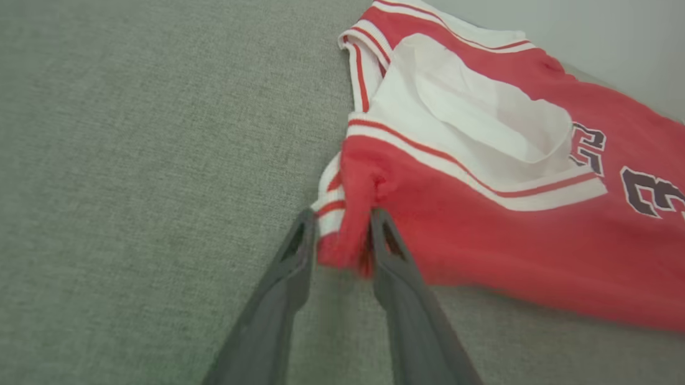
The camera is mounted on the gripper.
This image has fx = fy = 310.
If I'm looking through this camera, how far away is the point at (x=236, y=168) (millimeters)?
approx. 137 mm

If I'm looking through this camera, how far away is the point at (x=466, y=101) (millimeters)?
approx. 187 mm

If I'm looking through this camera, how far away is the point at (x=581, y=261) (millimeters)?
approx. 158 mm

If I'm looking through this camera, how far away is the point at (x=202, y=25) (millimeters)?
approx. 184 mm

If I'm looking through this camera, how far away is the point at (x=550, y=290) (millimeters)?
approx. 143 mm

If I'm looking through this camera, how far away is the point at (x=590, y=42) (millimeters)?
approx. 575 mm

